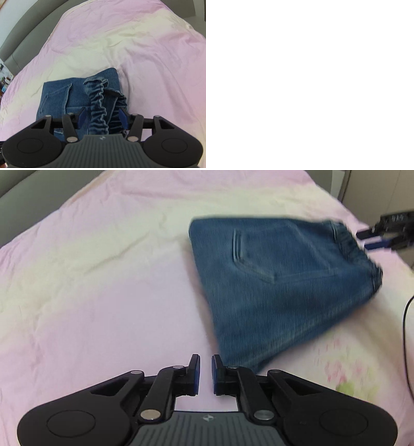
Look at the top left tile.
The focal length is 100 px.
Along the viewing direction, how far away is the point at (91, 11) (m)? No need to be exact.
I'd estimate 0.50m.

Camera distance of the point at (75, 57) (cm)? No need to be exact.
42cm.

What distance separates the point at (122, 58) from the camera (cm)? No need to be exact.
Estimated at 31cm.

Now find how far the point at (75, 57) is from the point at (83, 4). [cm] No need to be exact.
Estimated: 46cm.

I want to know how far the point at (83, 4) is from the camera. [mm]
Around 551mm.

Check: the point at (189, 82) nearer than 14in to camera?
yes

